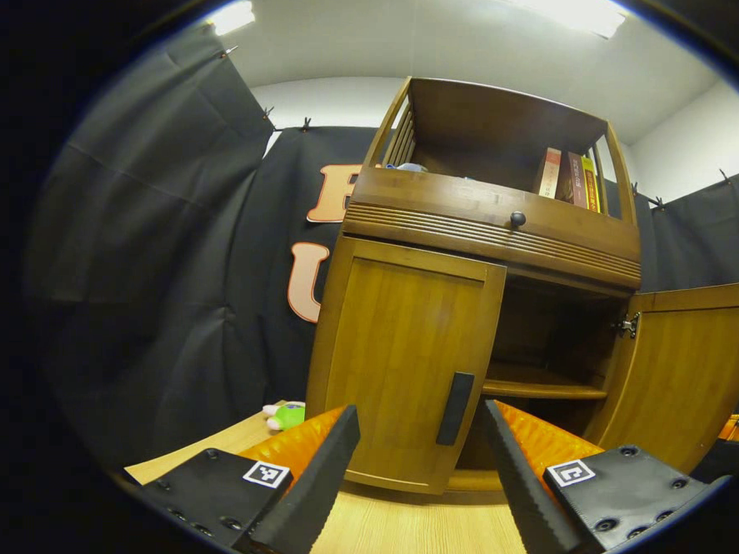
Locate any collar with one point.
Not in the image.
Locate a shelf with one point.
(544, 390)
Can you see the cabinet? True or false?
True.
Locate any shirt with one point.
Shirt not found.
